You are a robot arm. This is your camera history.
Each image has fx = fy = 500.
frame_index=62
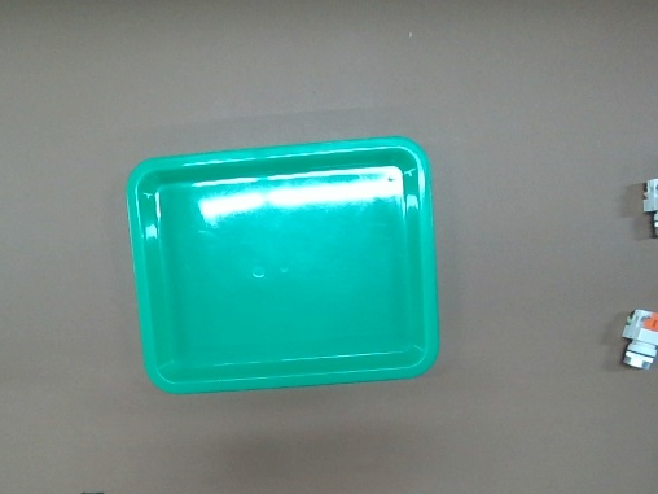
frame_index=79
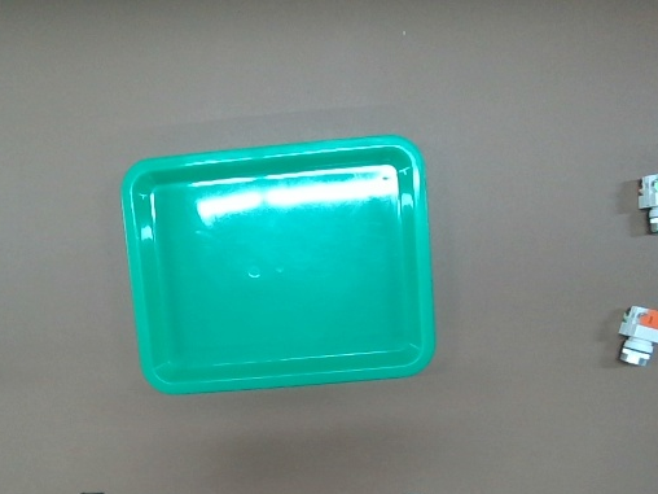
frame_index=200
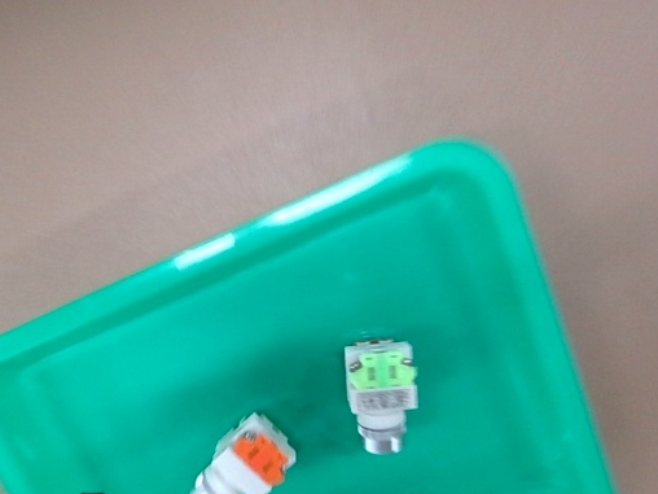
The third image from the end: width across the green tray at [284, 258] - 33.2 centimeters
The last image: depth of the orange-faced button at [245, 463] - 28.8 centimeters
